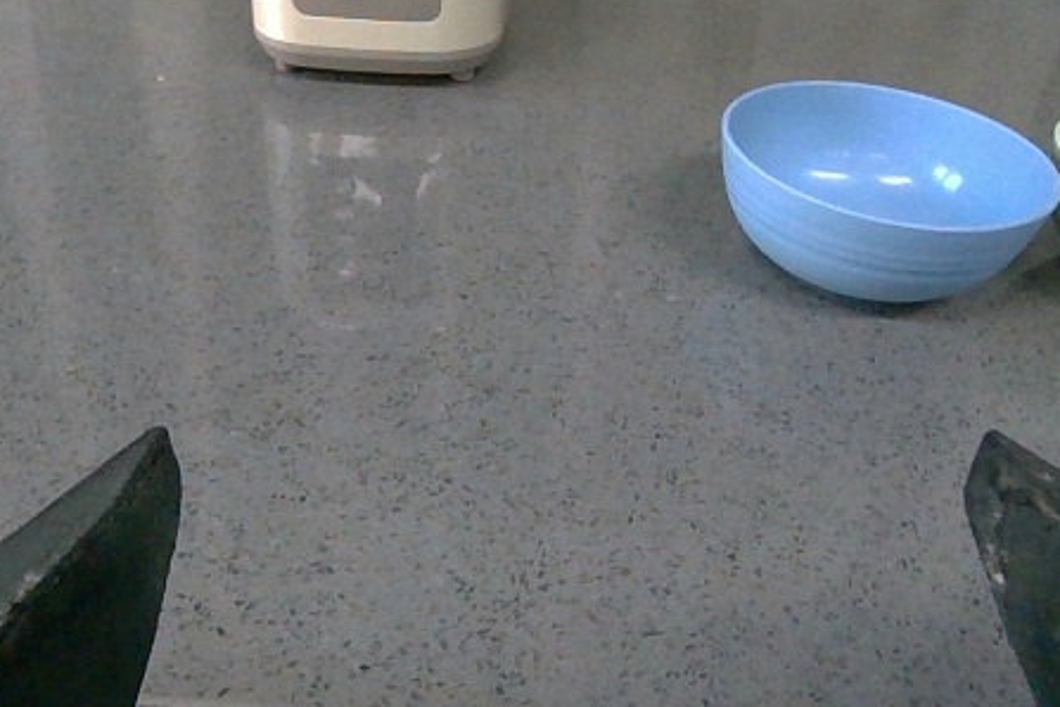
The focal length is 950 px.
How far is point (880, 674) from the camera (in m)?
0.246
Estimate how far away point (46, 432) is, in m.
0.310
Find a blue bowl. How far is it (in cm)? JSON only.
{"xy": [885, 193], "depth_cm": 43.7}
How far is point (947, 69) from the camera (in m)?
0.633
